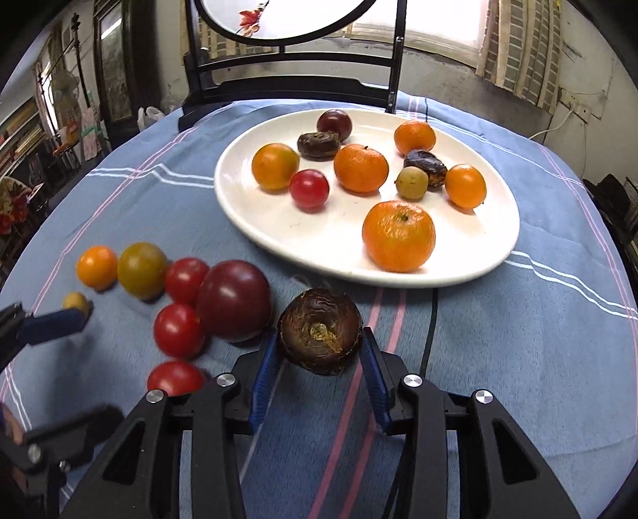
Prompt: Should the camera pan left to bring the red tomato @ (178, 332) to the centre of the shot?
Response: yes

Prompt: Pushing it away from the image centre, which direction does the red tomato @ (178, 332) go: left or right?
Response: left

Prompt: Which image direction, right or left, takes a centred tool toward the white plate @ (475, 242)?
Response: right

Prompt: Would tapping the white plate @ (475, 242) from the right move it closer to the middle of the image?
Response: yes

